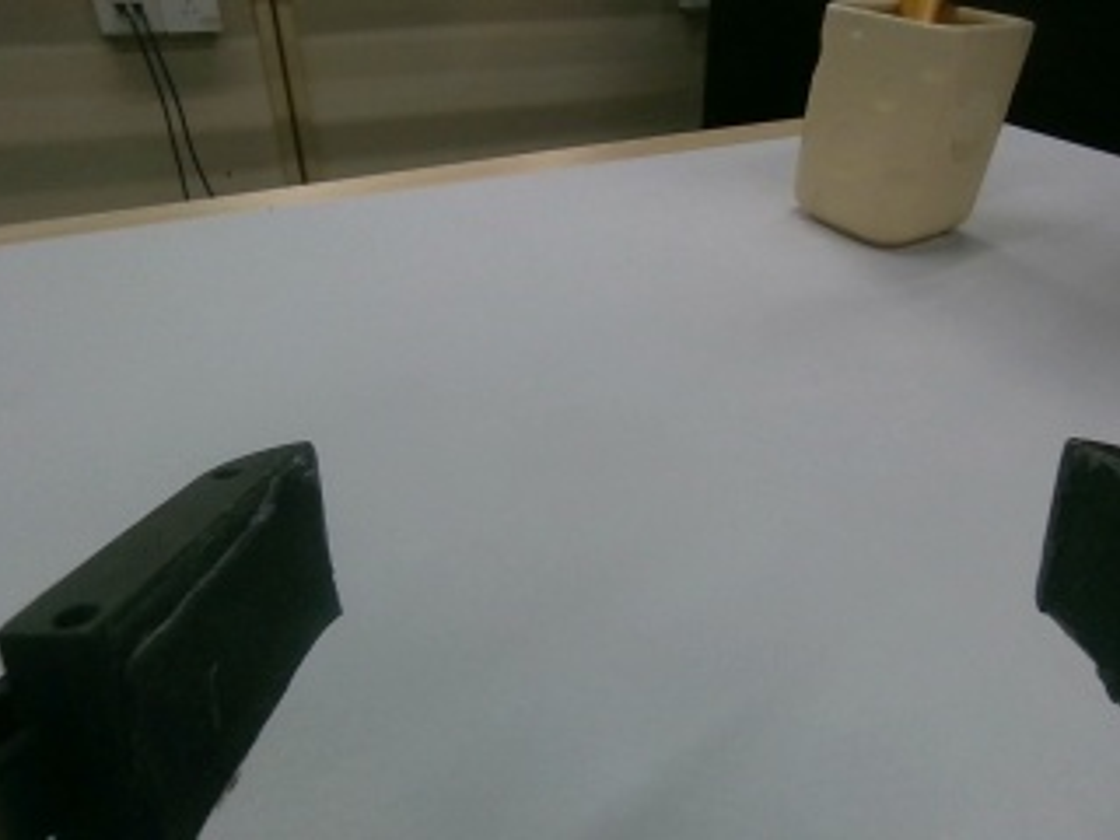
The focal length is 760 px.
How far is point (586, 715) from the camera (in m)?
0.174
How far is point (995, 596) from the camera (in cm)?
20.9
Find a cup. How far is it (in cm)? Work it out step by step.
Pixel: (915, 120)
Endpoints: (809, 100), (997, 141)
Size in pixels = √((997 - 809)² + (141 - 100)²) = 192 px
Actual size ≈ 9.9 cm
Depth = focal length · actual size / size in pixels = 760 · 9.9 / 192 = 39.2 cm
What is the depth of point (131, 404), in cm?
26.0
